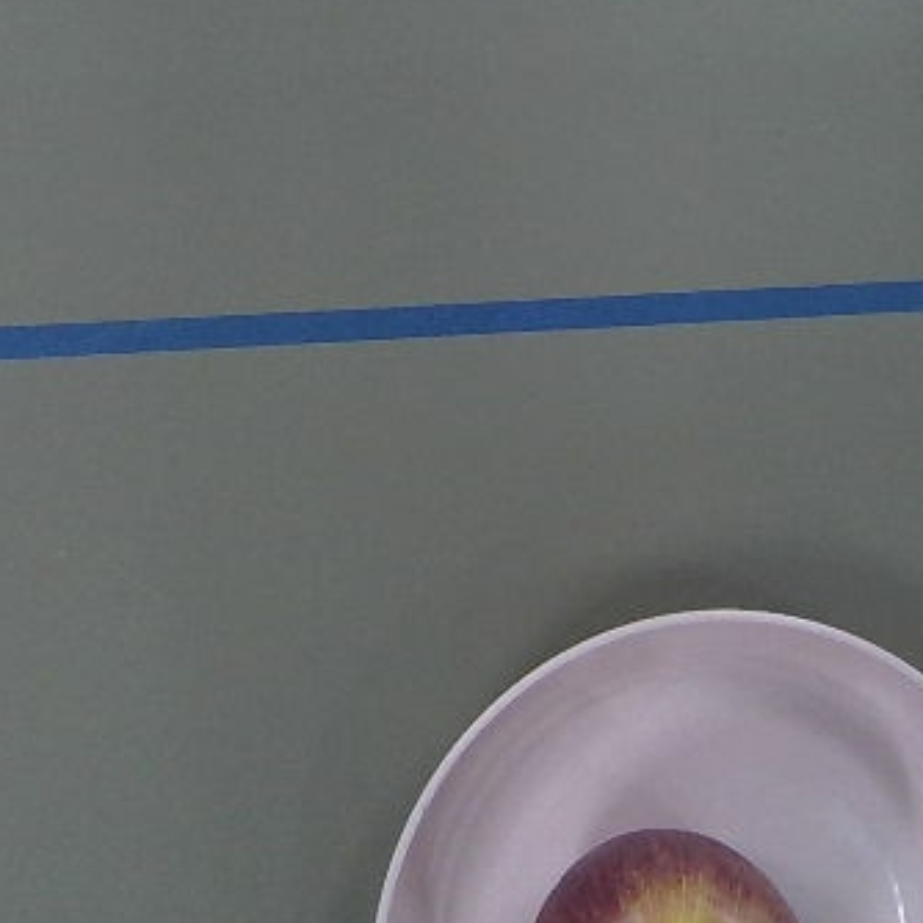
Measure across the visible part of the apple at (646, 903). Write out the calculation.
Actual span ≈ 6.3 cm
Edge pixels: (545, 903), (786, 903)
Span in pixels = 786 − 545 = 241 px
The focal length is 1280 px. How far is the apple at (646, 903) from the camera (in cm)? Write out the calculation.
Distance from the camera = focal length × actual span ÷ span in pixels = 1280 × 6.3 ÷ 241 = 33.5 cm
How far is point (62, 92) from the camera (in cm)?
40.6
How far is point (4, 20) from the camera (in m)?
0.408
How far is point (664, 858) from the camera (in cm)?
33.6
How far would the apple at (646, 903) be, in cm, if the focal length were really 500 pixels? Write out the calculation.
Distance from the camera = focal length × actual span ÷ span in pixels = 500 × 6.3 ÷ 241 = 13.1 cm
